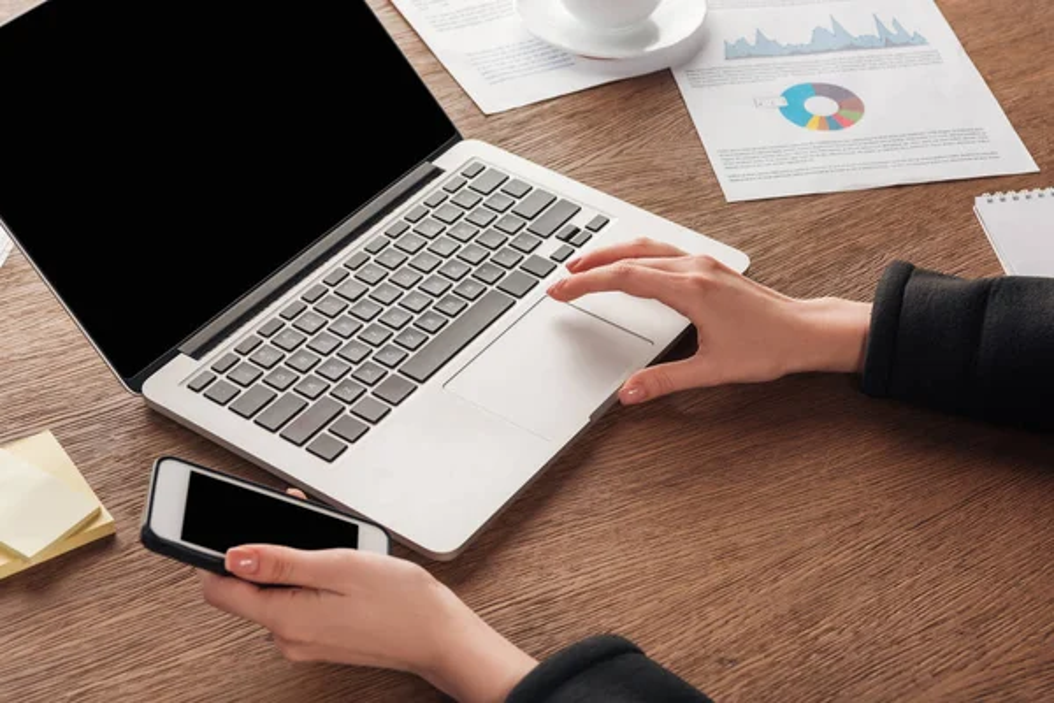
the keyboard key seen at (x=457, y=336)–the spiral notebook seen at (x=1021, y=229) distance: 38 cm
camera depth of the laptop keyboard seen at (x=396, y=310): 111 cm
